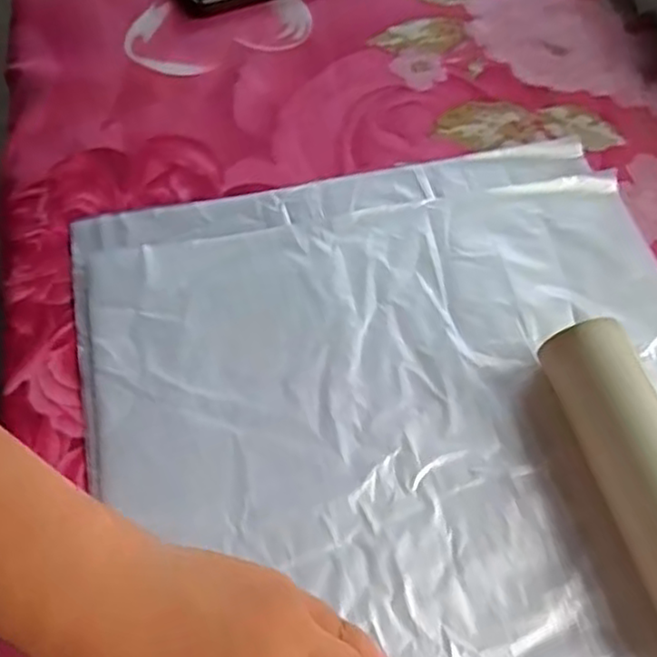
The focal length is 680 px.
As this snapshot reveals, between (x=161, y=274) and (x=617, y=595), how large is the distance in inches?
10.25

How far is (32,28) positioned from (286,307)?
300mm

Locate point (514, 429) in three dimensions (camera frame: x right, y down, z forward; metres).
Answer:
(0.086, 0.047, 0.323)

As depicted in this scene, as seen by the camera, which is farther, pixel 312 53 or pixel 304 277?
pixel 312 53

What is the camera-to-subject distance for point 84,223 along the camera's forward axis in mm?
373

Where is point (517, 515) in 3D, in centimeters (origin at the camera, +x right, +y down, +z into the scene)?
(8.3, 8.3, 30.5)

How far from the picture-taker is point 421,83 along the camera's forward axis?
1.469 feet

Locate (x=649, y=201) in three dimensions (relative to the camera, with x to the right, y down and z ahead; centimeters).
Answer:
(18.6, -7.4, 40.7)

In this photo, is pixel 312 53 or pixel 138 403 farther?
pixel 312 53

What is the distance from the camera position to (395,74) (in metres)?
0.446

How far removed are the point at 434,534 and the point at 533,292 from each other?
141 mm

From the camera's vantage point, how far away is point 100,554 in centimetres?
22.2

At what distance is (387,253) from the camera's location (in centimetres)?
37.2

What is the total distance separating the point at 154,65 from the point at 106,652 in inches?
13.99

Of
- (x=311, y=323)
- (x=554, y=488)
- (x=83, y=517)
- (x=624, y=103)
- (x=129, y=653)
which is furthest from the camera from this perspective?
(x=624, y=103)

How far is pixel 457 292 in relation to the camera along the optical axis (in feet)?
1.197

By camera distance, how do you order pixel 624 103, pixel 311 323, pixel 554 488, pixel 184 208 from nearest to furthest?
pixel 554 488, pixel 311 323, pixel 184 208, pixel 624 103

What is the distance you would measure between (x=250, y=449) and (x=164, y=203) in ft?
0.513

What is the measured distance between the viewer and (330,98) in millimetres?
434

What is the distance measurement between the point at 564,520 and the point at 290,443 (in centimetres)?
12.5

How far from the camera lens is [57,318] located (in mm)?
343

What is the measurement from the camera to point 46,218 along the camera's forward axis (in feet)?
1.244
